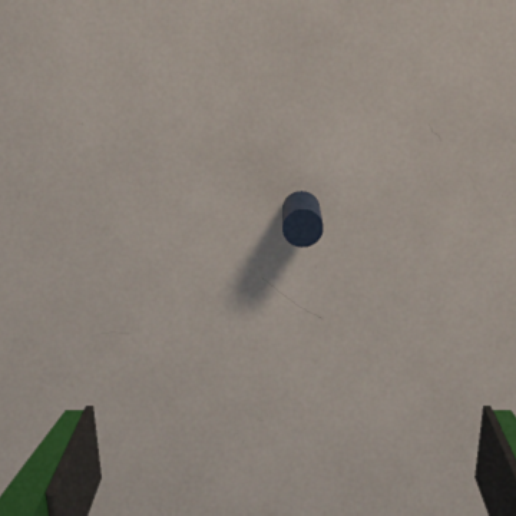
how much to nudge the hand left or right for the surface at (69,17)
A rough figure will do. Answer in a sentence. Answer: In the left-right direction, the surface at (69,17) is displaced from the claw by 0.10 m to the left.
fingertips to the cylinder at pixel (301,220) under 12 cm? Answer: no
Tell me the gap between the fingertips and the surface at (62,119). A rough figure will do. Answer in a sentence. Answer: The surface at (62,119) lies roughly 0.27 m from the fingertips.
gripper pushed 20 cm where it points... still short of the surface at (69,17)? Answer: yes
